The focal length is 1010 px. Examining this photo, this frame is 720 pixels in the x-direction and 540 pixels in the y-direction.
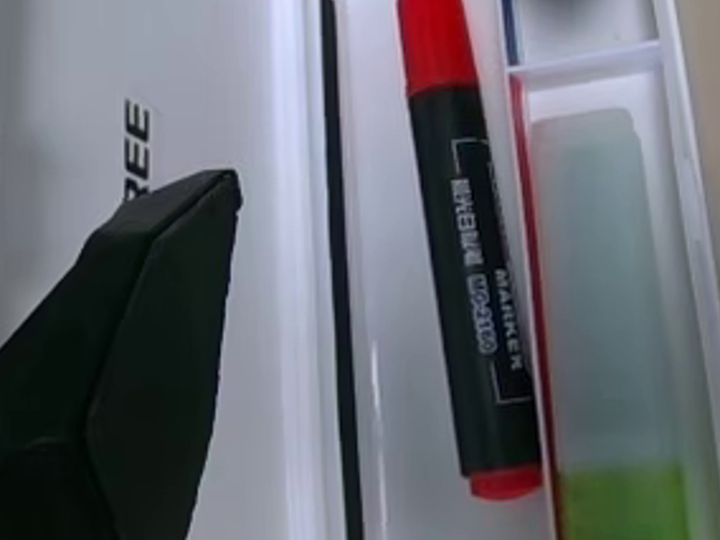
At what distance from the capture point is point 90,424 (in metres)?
0.085

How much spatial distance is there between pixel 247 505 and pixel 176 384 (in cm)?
12.1

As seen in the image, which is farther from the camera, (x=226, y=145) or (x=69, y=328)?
(x=226, y=145)

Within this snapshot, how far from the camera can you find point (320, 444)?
0.229m

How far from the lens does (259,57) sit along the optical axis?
0.791 feet

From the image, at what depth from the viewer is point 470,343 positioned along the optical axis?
219mm

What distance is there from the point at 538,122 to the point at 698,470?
8.4 centimetres

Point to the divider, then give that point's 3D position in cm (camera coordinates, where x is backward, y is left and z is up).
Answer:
[597, 62], at (-22.7, -5.6, 4.9)

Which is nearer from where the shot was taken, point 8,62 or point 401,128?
point 8,62

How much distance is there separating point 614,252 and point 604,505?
5.4 centimetres

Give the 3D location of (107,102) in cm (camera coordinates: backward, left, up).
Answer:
(-20.6, 5.1, 3.4)

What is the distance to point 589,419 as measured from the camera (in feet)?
0.684

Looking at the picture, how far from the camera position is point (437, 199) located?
228 millimetres

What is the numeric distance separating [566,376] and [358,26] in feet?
0.341

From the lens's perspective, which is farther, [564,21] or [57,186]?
[564,21]

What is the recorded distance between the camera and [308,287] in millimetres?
236

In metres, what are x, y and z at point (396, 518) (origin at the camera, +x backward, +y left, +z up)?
(-0.231, -0.009, -0.055)

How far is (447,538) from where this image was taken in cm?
22.6
